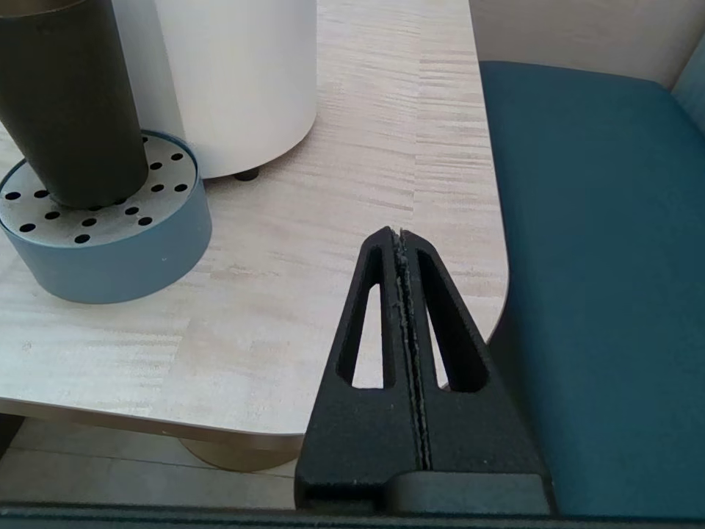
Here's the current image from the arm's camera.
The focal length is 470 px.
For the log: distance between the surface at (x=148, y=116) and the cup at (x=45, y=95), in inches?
4.0
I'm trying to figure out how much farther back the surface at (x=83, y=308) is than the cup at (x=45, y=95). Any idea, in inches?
2.4
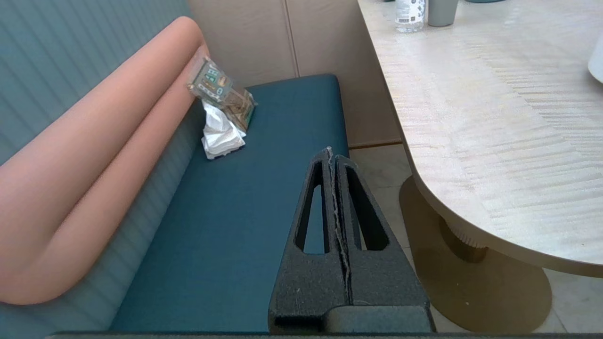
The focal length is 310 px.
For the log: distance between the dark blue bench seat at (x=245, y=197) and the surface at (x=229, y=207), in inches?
2.1
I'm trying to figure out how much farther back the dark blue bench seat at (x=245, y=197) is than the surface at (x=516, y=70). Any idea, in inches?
13.7
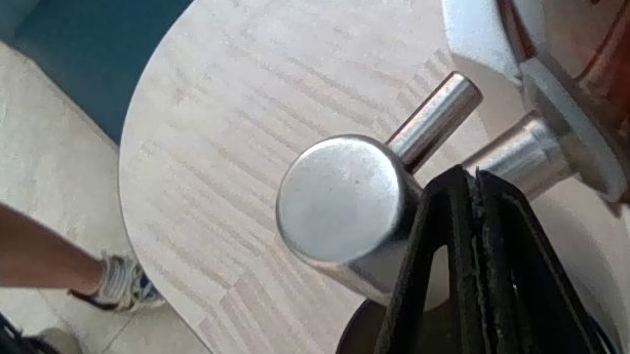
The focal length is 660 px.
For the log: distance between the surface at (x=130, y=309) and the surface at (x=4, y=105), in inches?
29.3
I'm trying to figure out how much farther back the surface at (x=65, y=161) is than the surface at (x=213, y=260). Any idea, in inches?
46.5
